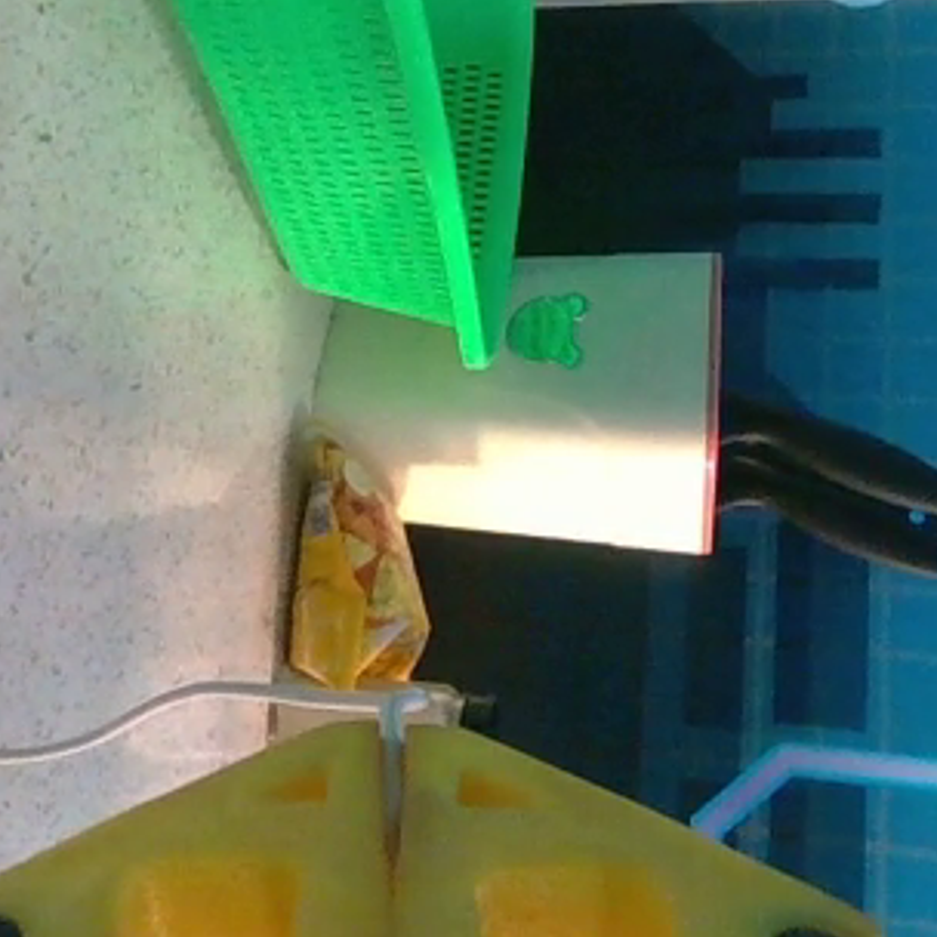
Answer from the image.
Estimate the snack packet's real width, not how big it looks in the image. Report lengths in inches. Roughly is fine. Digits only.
2

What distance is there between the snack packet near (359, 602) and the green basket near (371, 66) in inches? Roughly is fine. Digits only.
11

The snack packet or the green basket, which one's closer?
green basket

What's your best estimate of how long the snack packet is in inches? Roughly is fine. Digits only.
4

